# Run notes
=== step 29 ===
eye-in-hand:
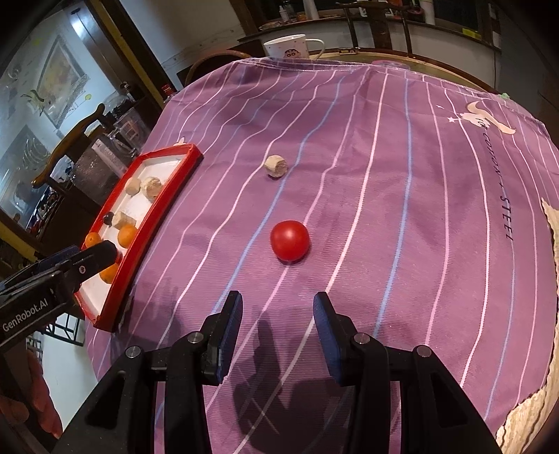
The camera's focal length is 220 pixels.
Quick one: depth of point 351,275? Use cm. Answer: 15.5 cm
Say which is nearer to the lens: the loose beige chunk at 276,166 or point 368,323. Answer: point 368,323
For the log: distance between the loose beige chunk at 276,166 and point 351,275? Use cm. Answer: 13.4 cm
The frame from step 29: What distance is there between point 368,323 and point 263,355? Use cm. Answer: 8.0 cm
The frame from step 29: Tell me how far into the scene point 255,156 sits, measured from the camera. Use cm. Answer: 26.1 cm
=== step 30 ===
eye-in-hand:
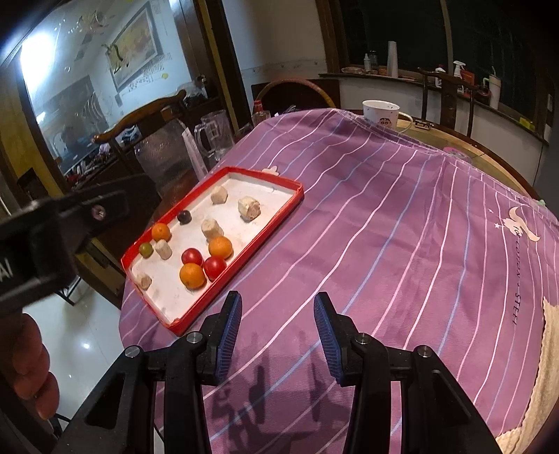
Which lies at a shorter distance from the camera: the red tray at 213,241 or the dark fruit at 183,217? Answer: the red tray
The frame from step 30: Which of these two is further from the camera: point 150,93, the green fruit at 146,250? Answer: point 150,93
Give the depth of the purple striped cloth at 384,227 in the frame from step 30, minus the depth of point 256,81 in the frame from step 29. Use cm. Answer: -11.3 cm
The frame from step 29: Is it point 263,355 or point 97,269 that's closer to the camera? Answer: point 97,269
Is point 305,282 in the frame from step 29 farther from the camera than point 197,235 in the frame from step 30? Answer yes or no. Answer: no
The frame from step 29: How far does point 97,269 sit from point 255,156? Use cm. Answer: 22.1 cm
